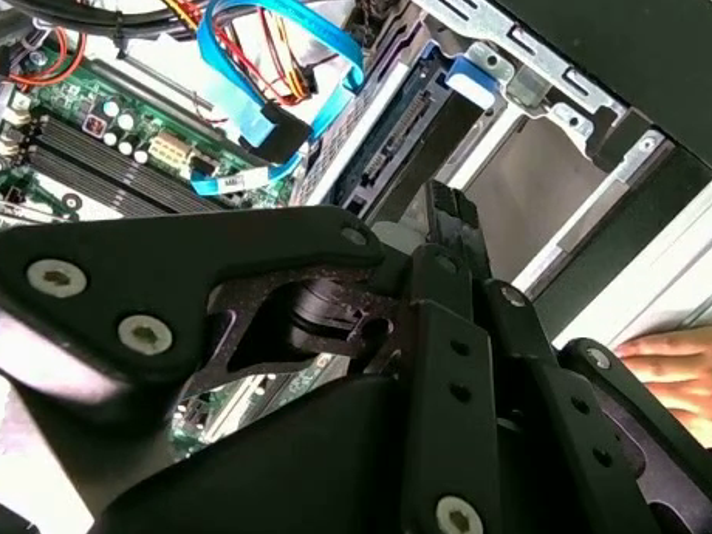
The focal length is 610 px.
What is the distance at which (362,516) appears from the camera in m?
0.070

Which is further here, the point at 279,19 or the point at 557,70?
the point at 279,19

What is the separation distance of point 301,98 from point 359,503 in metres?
0.267

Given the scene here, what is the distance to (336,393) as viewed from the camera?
8.6cm

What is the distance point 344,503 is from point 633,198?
16.9 centimetres

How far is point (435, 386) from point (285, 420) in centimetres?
2.0

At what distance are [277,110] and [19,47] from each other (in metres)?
0.227

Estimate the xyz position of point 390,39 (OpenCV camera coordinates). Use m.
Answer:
(0.015, -0.097, 0.260)

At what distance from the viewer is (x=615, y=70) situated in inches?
7.03

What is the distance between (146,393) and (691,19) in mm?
179

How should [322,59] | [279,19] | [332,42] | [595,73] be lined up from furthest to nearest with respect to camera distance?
[322,59] → [279,19] → [332,42] → [595,73]

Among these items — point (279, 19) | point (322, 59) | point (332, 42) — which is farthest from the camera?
point (322, 59)

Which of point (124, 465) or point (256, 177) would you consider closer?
point (124, 465)

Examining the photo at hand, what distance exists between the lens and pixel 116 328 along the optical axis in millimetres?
72

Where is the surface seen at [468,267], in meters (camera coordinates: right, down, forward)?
(0.024, 0.000, 0.127)

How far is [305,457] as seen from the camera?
0.074m

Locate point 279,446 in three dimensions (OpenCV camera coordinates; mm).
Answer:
(-9, 21, 74)

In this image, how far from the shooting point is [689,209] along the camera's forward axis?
1.294 feet

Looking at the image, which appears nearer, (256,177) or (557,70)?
(557,70)

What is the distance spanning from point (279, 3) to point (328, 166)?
0.199 feet

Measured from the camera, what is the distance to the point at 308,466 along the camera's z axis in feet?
0.239

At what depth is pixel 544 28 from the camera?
173mm

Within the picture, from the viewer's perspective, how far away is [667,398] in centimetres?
41.9
